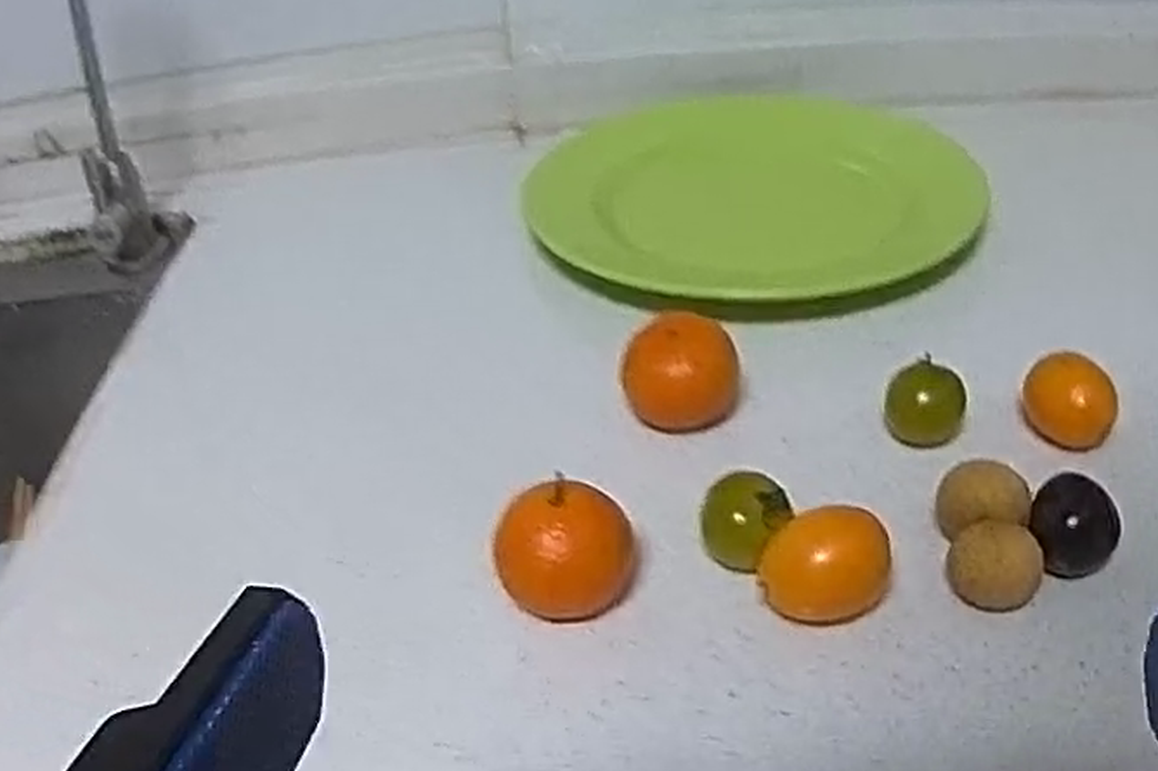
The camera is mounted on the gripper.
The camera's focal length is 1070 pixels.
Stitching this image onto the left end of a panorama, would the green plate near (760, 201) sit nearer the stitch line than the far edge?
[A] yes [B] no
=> A
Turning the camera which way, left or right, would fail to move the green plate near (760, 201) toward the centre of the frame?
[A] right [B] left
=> B
